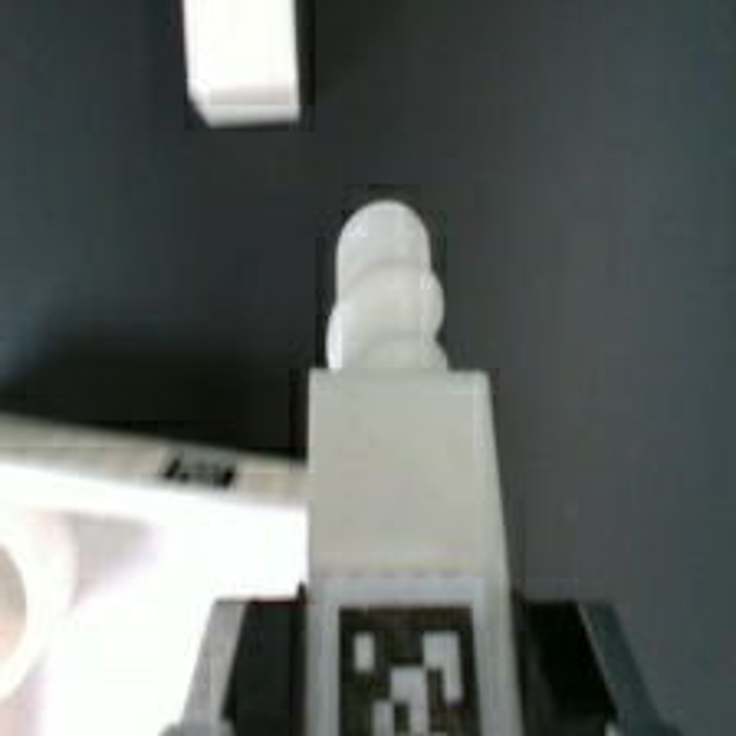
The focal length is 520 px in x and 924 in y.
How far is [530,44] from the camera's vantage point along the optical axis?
18.8 cm

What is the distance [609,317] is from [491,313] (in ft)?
0.15

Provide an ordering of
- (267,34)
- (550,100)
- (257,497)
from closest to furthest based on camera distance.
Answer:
(267,34) < (257,497) < (550,100)

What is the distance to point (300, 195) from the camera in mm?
182

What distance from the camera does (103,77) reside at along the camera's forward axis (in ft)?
0.57

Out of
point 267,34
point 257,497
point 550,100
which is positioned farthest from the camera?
point 550,100

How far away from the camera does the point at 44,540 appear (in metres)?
0.17

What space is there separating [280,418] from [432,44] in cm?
9.3

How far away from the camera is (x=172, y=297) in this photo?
18.0 cm

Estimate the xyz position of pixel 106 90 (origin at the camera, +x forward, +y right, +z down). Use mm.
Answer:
(174, -89, -51)

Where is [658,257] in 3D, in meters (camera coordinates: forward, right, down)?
(0.201, 0.110, -0.023)

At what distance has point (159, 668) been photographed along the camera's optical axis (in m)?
0.19

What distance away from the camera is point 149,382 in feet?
0.60

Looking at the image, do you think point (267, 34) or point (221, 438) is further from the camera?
point (221, 438)

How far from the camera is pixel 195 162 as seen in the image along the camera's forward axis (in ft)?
0.58

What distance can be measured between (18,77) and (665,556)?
0.847 feet

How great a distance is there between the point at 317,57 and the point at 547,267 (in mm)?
95

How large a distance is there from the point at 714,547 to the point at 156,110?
0.23 m

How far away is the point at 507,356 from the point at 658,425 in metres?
0.07

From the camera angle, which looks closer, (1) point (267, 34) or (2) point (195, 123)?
(1) point (267, 34)

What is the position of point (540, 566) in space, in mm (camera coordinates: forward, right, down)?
(205, 66, 45)

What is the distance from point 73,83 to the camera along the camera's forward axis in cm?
17.3
